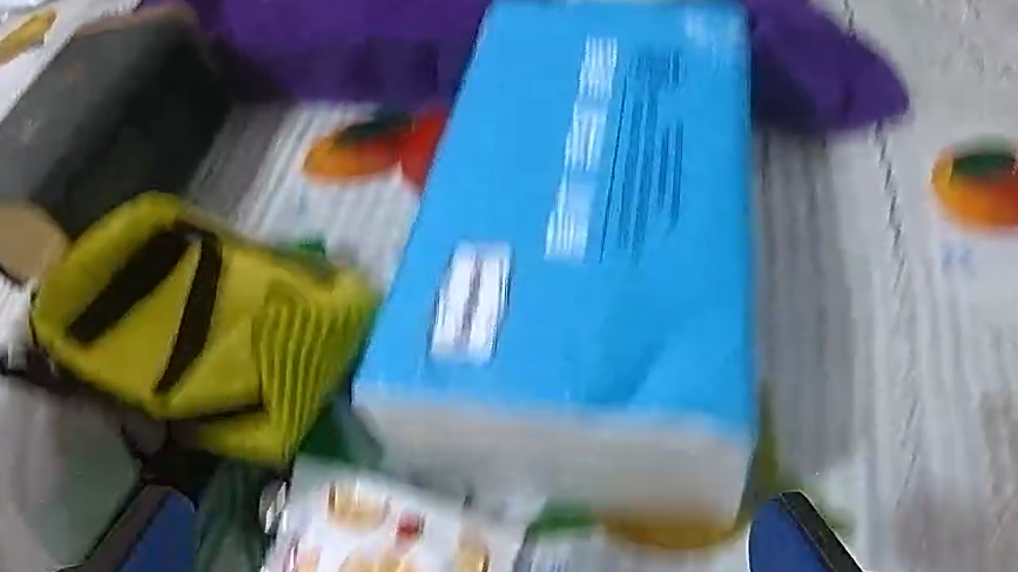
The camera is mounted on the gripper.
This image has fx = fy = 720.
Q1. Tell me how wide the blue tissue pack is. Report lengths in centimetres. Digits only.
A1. 8

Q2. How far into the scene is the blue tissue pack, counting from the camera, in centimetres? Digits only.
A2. 15

